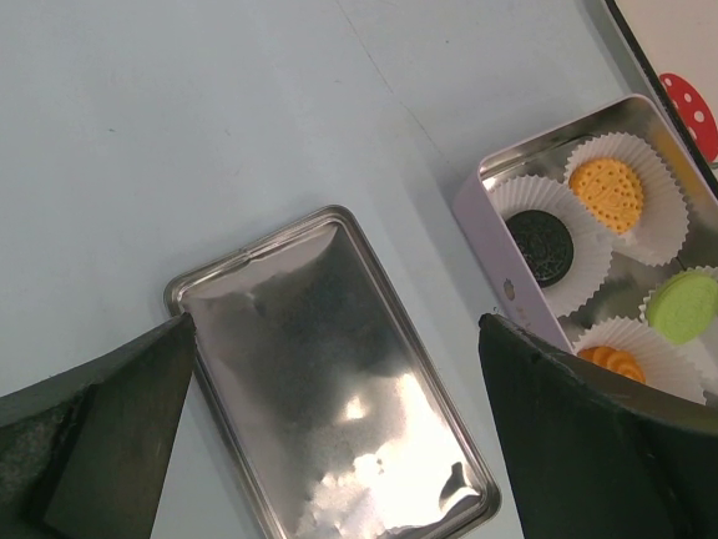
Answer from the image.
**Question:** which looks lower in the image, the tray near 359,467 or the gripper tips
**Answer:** The tray near 359,467.

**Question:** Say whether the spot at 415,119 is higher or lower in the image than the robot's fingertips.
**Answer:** Higher.

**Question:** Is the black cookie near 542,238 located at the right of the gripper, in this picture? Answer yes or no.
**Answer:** Yes.

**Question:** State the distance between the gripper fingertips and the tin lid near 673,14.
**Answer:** 36.3 cm.

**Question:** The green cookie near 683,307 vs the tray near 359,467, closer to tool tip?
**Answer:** The tray.

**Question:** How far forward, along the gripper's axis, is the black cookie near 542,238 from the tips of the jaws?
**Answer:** 11.5 cm.

